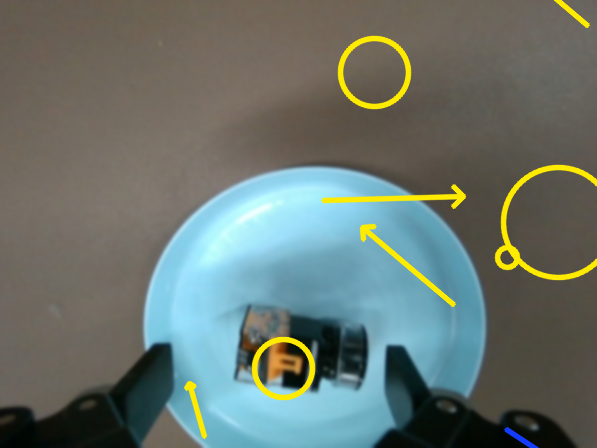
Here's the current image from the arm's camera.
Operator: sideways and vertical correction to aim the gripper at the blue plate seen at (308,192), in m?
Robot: right: 0.014 m / up: 0.078 m
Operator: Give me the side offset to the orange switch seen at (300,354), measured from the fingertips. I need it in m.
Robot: right: 0.010 m
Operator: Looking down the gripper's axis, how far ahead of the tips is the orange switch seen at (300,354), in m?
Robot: 0.013 m
